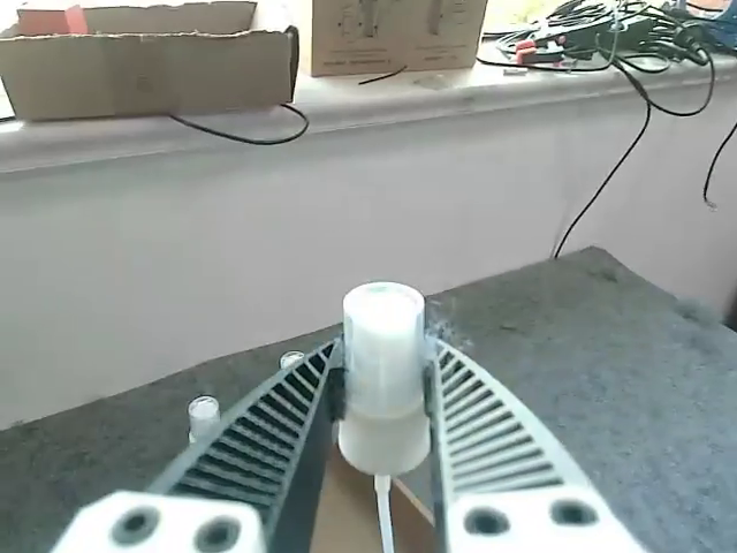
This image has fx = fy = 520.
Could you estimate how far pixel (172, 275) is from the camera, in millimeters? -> Depth: 470 mm.
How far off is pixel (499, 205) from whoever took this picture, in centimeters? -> Depth: 63.5 cm.
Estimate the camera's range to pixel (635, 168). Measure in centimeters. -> Close to 73.3 cm.
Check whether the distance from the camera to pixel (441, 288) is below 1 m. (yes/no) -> Yes
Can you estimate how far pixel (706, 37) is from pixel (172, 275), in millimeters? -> Roughly 726 mm.
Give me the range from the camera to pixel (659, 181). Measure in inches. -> Depth: 30.7 in.
